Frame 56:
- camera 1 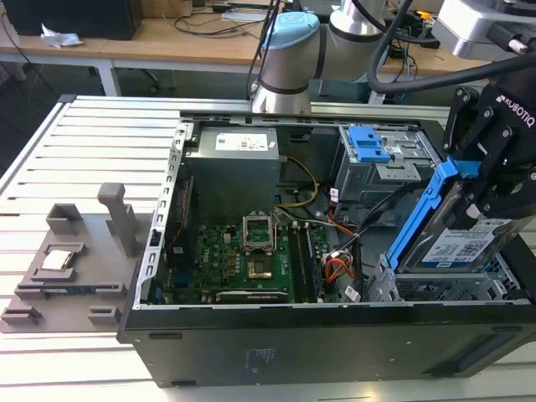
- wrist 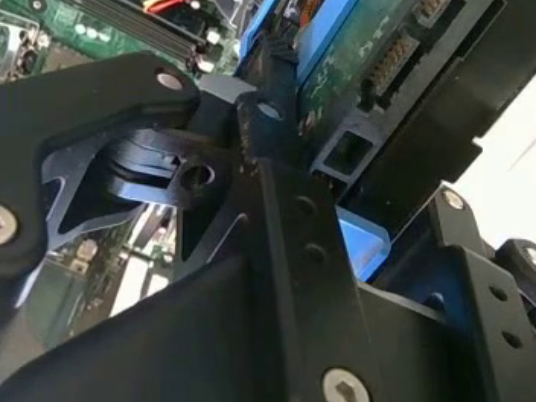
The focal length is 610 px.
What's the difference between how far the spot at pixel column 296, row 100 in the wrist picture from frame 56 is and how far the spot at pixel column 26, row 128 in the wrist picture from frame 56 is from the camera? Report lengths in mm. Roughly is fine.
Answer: About 55 mm.
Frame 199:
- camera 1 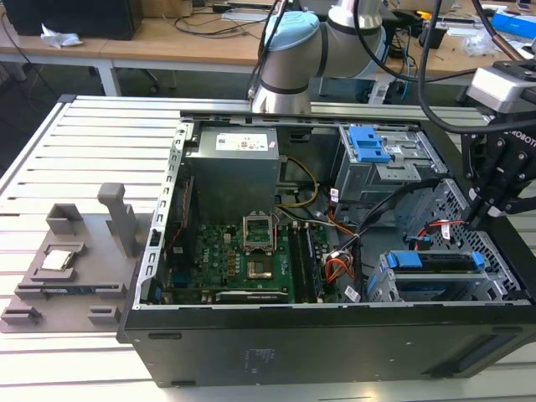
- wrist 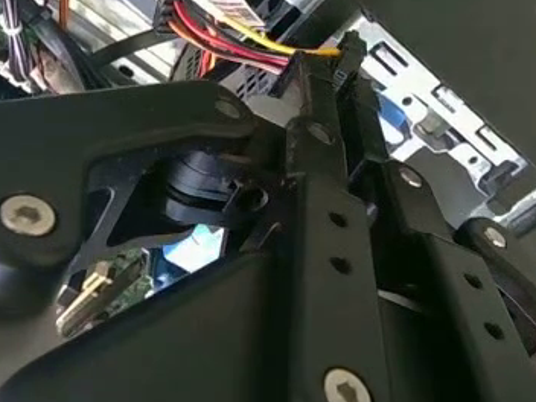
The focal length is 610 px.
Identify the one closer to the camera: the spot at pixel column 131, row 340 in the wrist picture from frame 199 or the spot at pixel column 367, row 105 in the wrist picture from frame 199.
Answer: The spot at pixel column 131, row 340 in the wrist picture from frame 199.
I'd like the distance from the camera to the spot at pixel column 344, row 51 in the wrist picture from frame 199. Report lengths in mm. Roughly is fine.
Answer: About 156 mm.
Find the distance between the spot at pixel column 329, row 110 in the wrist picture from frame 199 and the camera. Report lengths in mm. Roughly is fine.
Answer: About 128 mm.
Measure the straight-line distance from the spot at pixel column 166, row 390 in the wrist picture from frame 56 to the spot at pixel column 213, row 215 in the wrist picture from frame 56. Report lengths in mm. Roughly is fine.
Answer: About 49 mm.
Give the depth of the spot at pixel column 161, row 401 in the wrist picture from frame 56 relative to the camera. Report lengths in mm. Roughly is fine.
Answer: About 63 mm.
